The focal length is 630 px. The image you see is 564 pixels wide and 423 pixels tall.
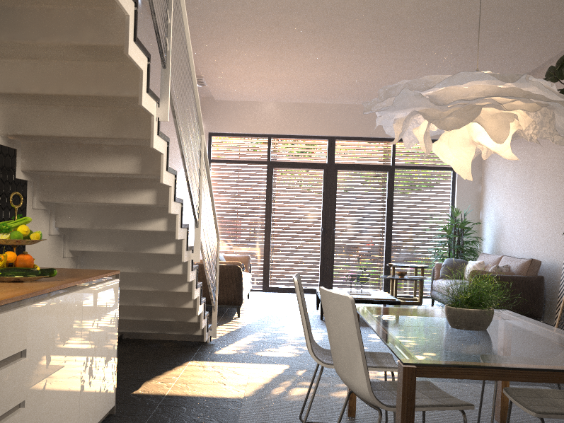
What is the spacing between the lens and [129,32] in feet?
9.18

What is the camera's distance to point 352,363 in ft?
8.63

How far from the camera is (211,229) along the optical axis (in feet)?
18.8

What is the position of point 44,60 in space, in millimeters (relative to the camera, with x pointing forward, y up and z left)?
(3138, 756, 1191)

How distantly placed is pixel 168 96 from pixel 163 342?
11.3 ft

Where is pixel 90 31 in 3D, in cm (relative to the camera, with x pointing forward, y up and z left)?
(285, 81, 87)

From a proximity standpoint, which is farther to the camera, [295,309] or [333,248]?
[333,248]

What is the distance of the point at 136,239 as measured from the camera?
4.59 m

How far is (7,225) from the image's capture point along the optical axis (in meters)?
2.89

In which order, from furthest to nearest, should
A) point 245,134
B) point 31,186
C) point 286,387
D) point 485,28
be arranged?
point 245,134
point 485,28
point 286,387
point 31,186

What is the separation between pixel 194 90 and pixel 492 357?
282 centimetres

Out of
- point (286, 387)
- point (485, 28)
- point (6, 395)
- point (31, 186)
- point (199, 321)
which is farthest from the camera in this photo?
point (485, 28)

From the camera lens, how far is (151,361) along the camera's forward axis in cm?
528

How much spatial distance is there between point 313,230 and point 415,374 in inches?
370

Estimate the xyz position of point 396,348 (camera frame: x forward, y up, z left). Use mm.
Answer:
(2520, -552, -462)

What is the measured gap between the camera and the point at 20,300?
2.41 m

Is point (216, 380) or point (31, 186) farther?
point (216, 380)

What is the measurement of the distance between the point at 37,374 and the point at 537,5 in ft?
18.7

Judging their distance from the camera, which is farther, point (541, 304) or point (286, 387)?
point (541, 304)

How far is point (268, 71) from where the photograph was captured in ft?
29.6

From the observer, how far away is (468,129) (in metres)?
3.00

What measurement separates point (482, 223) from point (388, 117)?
28.0 feet

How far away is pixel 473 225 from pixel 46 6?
9.80m
